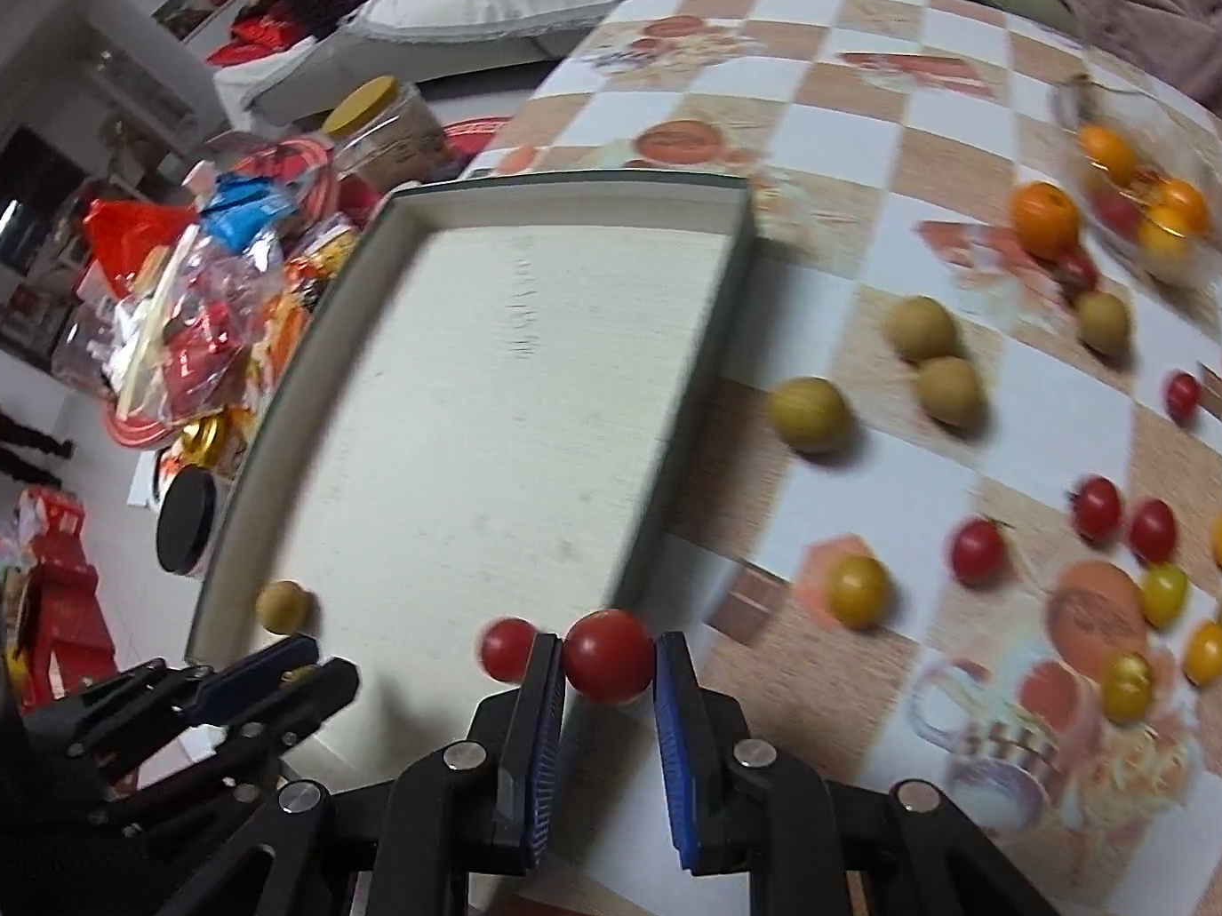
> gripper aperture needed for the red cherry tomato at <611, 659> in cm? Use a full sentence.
To fit around the red cherry tomato at <611, 659>, the fingers should spread 2.0 cm.
